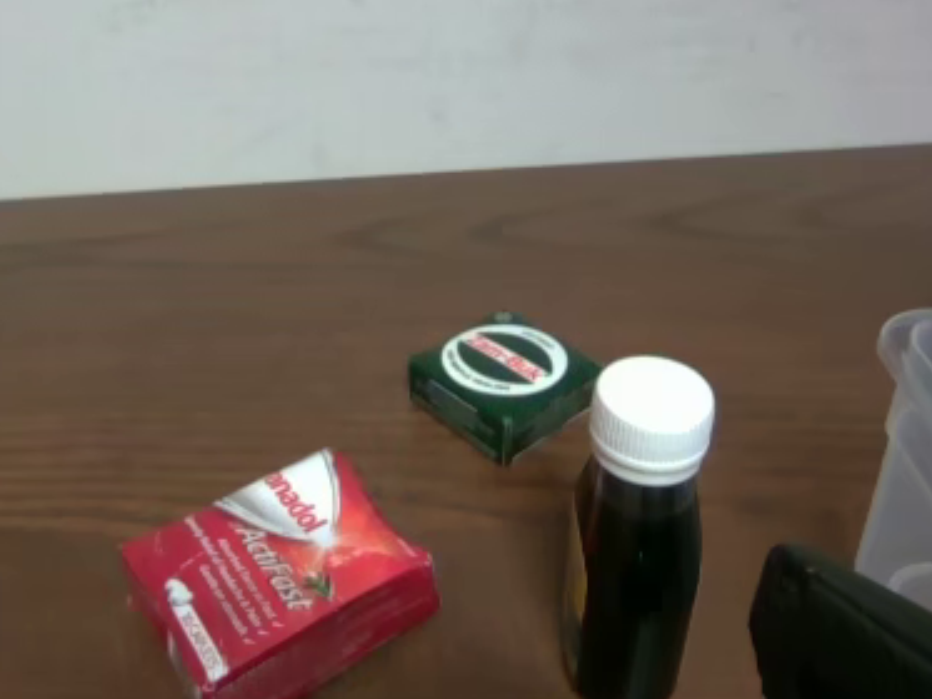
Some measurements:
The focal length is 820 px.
(1) will need to grip the white ribbed cap, how wide is it
Give it in cm. Number only.
Solution: 2.9
(2) I'd like to know the width of the green box seen at x=500, y=380. Give it in cm. Number only.
Solution: 6.5
(3) Camera-to-white ribbed cap range? Give it in cm. Number only.
Solution: 20.7
(4) what depth is the green box seen at x=500, y=380 at
Give it in cm. Number only.
Solution: 35.7
(5) Which is farther from the spot the photo was taken from, the red box seen at x=278, y=580 or the small dark bottle?
Solution: red box
(6) I want to know how far the white ribbed cap seen at x=650, y=398 is from the green box seen at x=500, y=380. Give it in cm. Number only.
Solution: 15.0
